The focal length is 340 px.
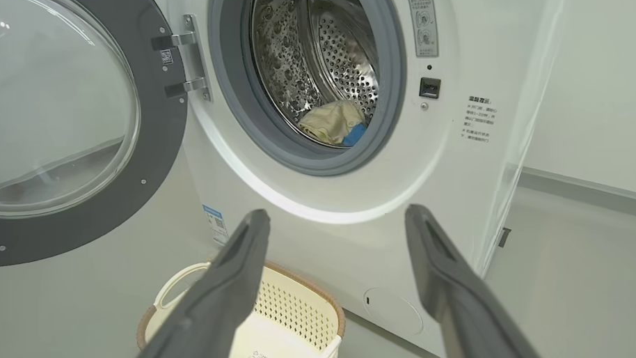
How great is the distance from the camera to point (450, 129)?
368 mm

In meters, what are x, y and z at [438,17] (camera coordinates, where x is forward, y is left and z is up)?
(0.337, -0.121, 0.163)

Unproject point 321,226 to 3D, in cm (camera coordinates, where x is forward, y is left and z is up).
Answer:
(58.1, -0.7, -8.0)

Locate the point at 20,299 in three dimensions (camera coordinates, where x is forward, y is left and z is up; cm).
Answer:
(79.8, 67.0, -27.1)

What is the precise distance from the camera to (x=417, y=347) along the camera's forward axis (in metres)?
0.614

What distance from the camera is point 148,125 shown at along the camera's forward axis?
549 millimetres

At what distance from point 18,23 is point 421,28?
1.495 ft

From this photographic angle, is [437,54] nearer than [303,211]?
Yes

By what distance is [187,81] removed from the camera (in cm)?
58.0

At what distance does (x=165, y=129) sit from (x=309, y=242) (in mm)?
308

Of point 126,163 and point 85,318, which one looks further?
point 85,318

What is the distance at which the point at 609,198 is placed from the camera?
0.946 metres

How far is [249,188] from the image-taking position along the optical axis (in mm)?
656

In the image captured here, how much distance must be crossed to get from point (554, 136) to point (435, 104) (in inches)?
27.71

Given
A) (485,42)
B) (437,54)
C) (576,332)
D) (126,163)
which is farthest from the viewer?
(576,332)

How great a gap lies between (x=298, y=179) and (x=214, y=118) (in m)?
0.195

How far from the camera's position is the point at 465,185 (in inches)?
15.27

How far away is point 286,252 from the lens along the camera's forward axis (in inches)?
27.01

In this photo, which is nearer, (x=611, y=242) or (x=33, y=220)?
(x=33, y=220)

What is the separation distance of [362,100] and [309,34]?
18.7 cm

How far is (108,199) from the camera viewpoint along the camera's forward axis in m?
0.547

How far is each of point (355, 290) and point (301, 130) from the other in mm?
309

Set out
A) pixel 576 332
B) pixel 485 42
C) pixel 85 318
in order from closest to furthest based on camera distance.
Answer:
pixel 485 42, pixel 576 332, pixel 85 318
